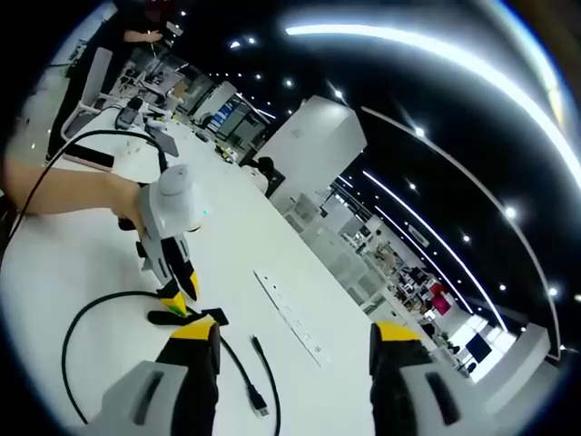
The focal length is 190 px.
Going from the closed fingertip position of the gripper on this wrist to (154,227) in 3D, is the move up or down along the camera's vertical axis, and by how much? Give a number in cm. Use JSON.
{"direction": "up", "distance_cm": 5.9}

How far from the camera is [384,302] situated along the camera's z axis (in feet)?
6.514

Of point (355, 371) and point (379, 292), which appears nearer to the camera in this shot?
point (355, 371)

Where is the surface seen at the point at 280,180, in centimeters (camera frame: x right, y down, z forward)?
(-19.7, -77.7, 286.1)

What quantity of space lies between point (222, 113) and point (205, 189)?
4969 millimetres

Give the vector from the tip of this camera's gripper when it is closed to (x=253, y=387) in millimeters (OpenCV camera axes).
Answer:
(-69, 176, 80)

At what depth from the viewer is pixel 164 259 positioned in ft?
0.642

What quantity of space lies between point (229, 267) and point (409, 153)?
3.846m

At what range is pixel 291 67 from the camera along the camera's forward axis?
279.1cm

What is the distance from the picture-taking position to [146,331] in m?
0.165

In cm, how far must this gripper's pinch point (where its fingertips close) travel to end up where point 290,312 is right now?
36.1

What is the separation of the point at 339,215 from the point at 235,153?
62.26 inches

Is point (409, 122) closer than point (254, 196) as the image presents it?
No

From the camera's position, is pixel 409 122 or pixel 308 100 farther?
pixel 308 100

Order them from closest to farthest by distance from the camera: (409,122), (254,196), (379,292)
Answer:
1. (254,196)
2. (379,292)
3. (409,122)

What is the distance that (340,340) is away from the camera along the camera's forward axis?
0.503 metres

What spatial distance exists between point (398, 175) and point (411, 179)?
1.310 feet

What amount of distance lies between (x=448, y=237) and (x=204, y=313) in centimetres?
544.4

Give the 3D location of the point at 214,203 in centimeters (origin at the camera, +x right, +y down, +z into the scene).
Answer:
(-27.7, -9.6, 63.3)

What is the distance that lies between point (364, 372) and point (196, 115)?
597.4 centimetres

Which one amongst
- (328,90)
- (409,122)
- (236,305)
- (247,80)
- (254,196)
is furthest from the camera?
(247,80)

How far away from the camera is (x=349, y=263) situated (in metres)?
1.044

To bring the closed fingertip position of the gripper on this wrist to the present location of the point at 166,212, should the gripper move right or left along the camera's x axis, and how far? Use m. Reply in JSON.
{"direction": "left", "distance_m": 0.140}

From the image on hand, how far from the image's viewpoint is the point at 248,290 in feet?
1.351

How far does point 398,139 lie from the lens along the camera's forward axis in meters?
2.919

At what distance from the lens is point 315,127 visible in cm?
289.0

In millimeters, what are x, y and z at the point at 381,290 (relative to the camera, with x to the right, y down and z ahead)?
(1036, 692, 1985)
